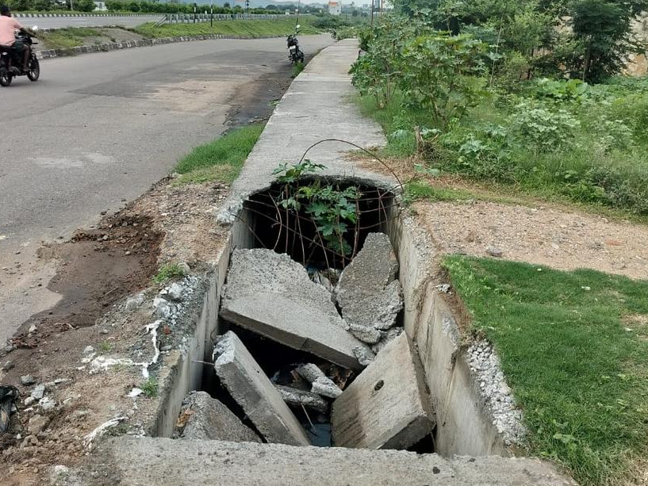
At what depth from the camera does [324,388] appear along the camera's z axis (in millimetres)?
4197

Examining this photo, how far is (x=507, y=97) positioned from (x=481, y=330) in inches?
305

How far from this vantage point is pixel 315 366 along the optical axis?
4.42 meters

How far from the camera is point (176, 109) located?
10.2 metres

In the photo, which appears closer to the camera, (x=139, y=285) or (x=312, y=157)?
(x=139, y=285)

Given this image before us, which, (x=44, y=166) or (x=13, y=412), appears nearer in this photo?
(x=13, y=412)

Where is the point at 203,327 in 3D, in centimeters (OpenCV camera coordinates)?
(-75, 53, 396)

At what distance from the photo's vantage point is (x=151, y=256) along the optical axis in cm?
452

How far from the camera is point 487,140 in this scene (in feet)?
21.4

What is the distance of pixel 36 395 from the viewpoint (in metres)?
2.80

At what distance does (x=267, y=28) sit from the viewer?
43858mm

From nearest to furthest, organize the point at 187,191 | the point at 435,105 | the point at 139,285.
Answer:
the point at 139,285, the point at 187,191, the point at 435,105

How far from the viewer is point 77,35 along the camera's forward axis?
64.5 feet

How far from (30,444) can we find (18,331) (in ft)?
3.78

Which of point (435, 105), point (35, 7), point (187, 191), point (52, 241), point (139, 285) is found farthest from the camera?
point (35, 7)

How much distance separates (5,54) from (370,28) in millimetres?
6678

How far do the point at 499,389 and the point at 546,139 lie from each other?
13.8 ft

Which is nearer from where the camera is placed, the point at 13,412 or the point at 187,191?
the point at 13,412

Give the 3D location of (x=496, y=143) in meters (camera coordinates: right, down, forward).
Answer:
(1.70, -0.99, 6.46)

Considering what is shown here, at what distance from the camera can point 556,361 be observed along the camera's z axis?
305 centimetres

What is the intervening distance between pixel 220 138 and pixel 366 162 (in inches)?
96.1

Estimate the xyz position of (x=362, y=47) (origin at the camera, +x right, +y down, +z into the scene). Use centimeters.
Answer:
(76, -385, 1270)

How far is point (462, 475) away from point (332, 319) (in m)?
2.45
